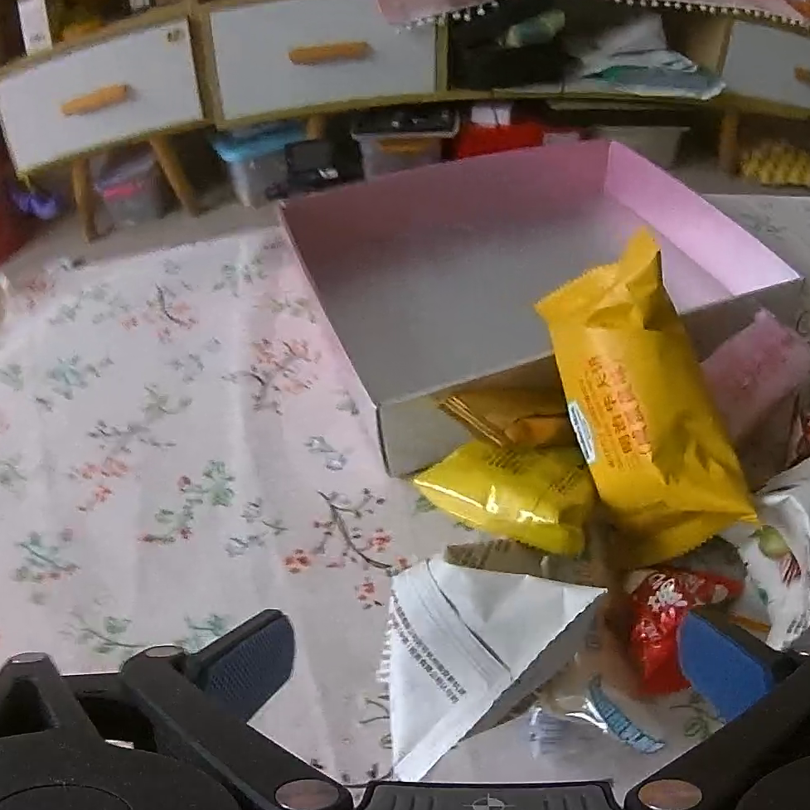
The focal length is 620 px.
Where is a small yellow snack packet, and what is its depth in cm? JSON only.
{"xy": [662, 459], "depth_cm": 20.1}
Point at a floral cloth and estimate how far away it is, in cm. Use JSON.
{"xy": [159, 463], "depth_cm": 27.1}
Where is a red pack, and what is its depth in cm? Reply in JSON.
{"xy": [666, 594], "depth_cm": 20.1}
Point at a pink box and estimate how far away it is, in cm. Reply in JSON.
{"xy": [431, 265], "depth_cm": 36.9}
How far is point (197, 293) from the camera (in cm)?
35.1
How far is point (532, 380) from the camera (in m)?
0.254
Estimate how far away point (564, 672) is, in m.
0.196
